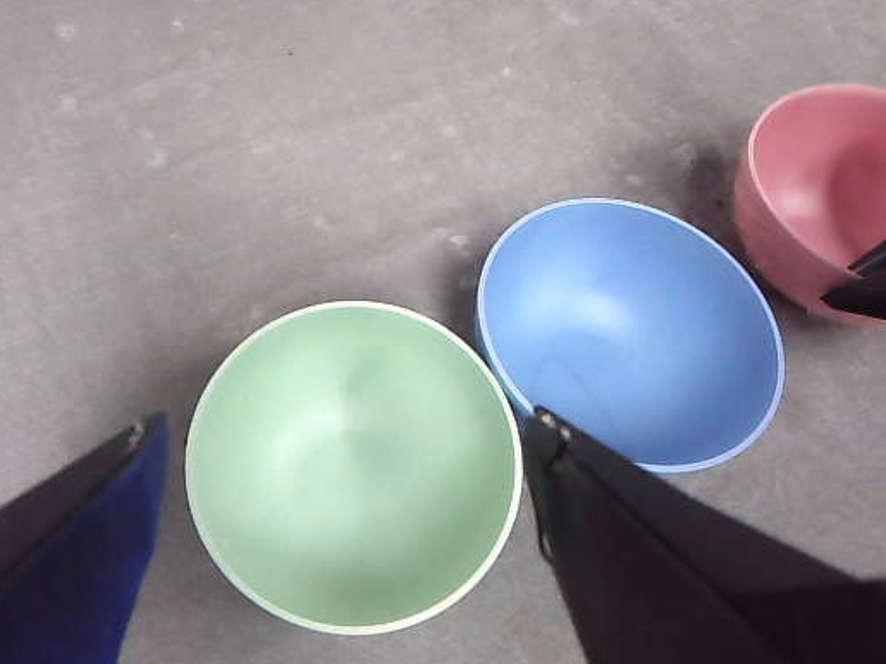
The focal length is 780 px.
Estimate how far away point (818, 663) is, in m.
0.06
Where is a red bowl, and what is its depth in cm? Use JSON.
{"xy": [811, 178], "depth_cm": 50.6}
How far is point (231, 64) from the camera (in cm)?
57.5
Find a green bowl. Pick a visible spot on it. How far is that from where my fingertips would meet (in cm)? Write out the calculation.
Where the fingertips would meet: pixel (355, 466), depth ~ 12.3 cm
Green bowl: pixel (356, 467), depth ~ 41.8 cm
Forward = object depth - fingertip depth = 41.8 - 12.3 = 29.5 cm
Right of the fingertips ~ 0.3 cm
Down from the fingertips ~ 7.1 cm
Distance = sqrt(forward**2 + right**2 + down**2) = sqrt(29.5**2 + 0.3**2 + 7.1**2) = 30.3 cm
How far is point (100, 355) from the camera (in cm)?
45.6
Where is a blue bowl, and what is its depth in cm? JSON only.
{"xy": [623, 324], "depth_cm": 45.4}
